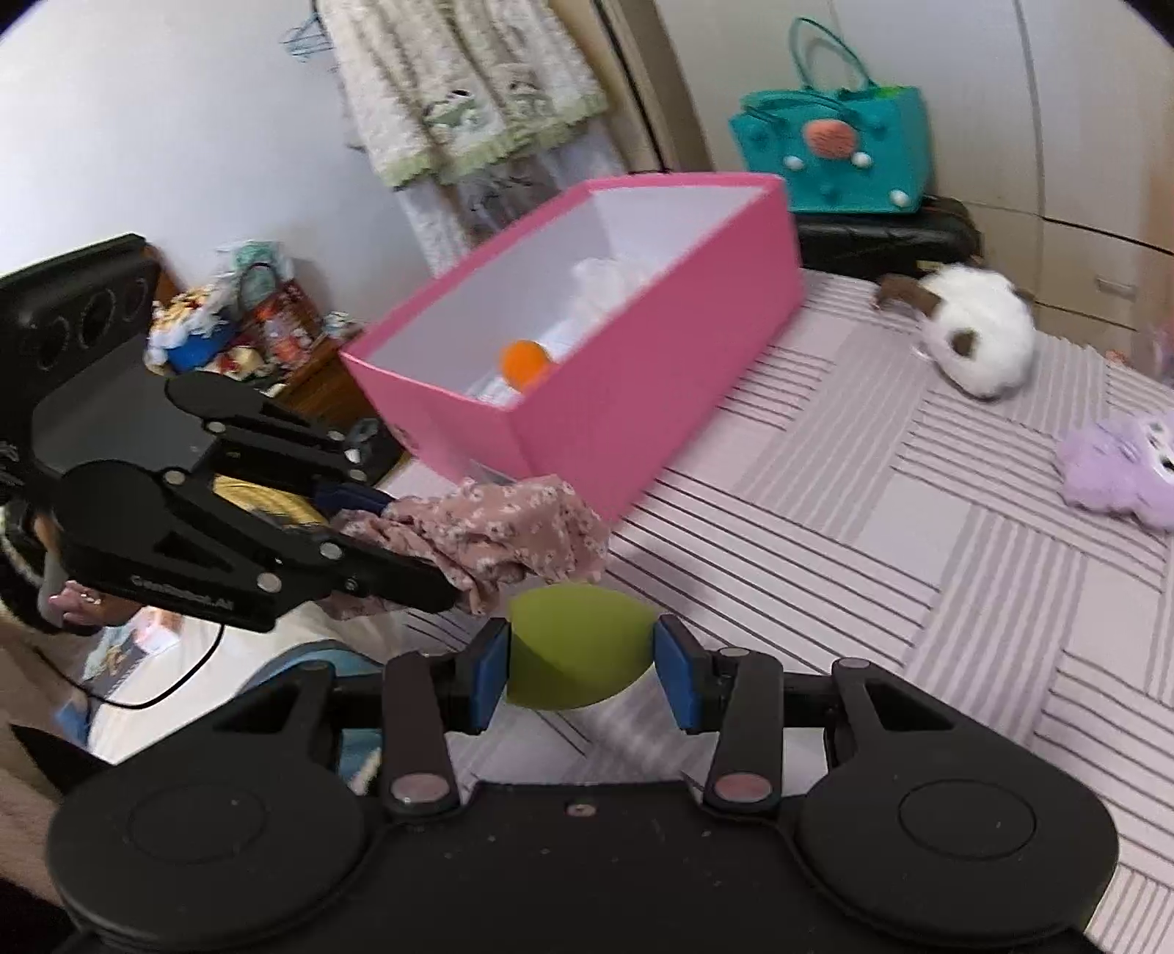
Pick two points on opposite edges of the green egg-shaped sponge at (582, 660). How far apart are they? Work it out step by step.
Real size ~ 3.3 cm
Opposite edges: (581, 706), (584, 584)
Size in pixels = sqrt((584 - 581)**2 + (706 - 584)**2) = 122 px
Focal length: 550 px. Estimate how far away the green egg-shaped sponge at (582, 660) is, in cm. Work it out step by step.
Distance = focal length * real size / size in pixels = 550 * 3.3 / 122 = 14.9 cm
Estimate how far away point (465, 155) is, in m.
0.970
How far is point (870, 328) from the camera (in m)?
0.350
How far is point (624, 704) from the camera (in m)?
0.239
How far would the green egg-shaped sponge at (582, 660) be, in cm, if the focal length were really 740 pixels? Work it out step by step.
Distance = focal length * real size / size in pixels = 740 * 3.3 / 122 = 20.0 cm
